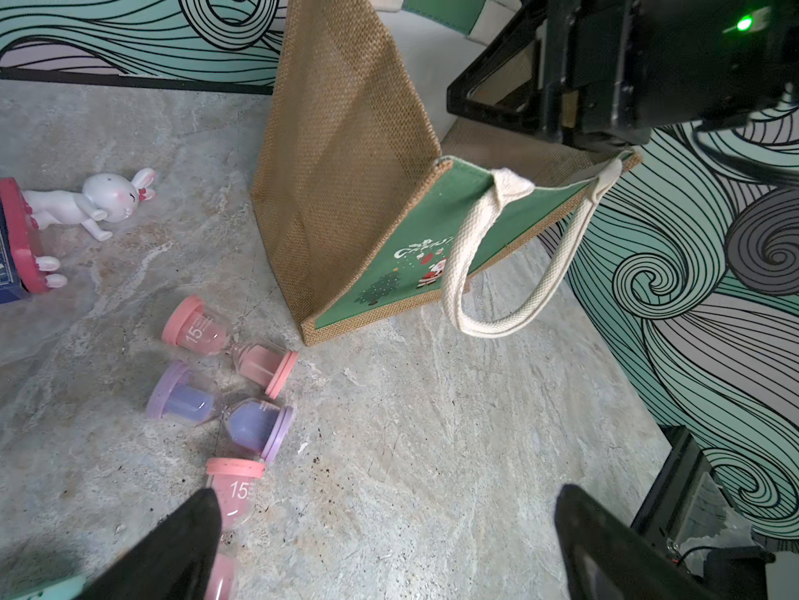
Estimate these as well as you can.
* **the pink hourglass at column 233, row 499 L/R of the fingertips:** Left
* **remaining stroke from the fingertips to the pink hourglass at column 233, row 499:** 91 millimetres
